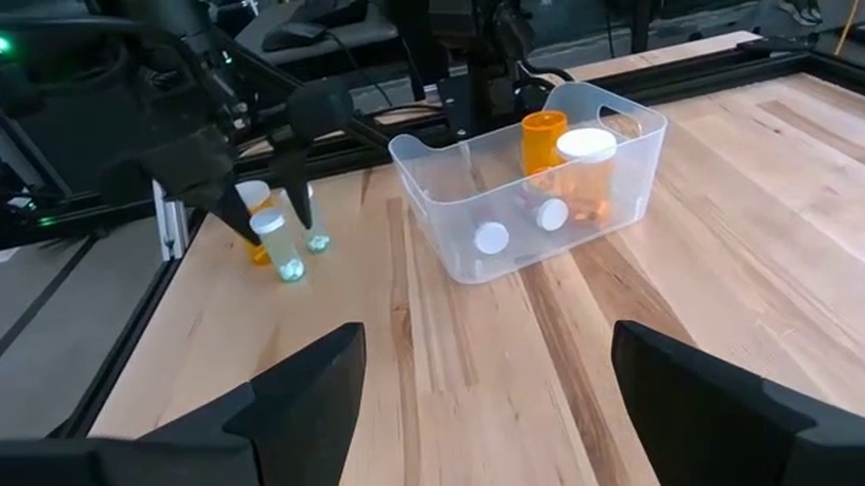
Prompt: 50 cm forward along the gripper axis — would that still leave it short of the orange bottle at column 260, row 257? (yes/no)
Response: no

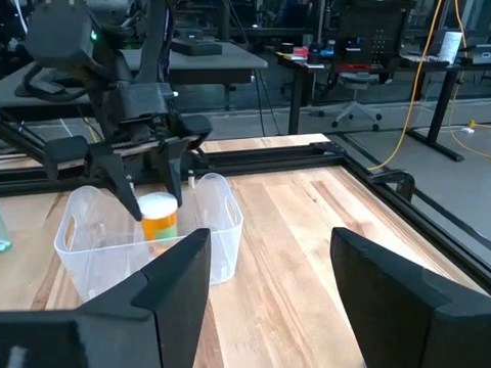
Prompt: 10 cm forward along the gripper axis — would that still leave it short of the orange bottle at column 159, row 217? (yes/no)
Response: yes

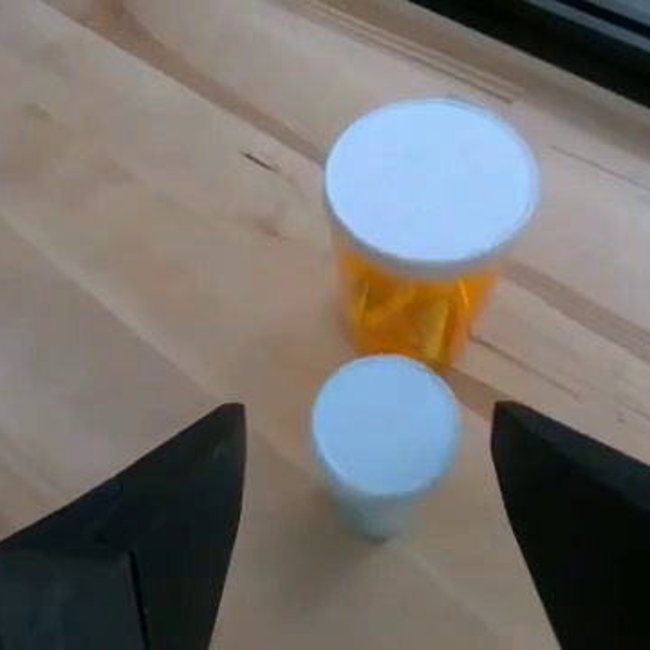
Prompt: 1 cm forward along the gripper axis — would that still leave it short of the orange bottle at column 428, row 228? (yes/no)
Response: yes

